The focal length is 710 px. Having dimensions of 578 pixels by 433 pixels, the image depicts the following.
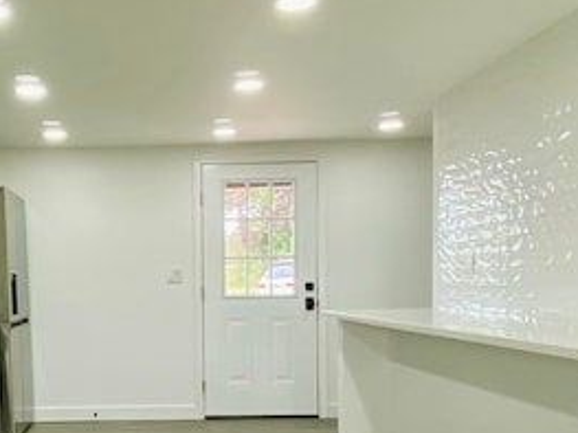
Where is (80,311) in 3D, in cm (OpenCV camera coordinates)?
(-165, 74, 544)

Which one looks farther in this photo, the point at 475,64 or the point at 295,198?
the point at 295,198

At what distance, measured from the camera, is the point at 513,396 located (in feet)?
9.73

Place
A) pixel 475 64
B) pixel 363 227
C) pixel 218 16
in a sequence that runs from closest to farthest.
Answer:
pixel 218 16 → pixel 475 64 → pixel 363 227

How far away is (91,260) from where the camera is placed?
18.1 feet

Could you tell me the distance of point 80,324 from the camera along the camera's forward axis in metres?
5.43

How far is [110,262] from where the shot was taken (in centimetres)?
555

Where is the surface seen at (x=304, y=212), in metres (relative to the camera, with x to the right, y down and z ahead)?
(0.09, -0.01, 5.92)

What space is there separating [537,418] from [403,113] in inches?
108

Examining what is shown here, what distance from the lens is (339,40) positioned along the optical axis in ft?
11.5

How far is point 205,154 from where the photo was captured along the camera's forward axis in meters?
5.80

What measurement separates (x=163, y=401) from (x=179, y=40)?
126 inches

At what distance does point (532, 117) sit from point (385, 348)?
1410 millimetres

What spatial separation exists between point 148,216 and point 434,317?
277 cm

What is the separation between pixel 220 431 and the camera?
16.7 feet

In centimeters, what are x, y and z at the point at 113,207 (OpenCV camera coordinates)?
(-140, -7, 560)

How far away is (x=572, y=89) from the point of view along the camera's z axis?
11.3ft

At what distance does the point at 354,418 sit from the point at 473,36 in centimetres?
212

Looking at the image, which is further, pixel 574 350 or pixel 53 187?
pixel 53 187

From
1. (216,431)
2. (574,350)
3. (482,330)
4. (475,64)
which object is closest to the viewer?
(574,350)

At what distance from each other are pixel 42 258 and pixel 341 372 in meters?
2.59

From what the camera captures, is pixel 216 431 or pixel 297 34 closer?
pixel 297 34

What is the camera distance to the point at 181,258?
18.6ft
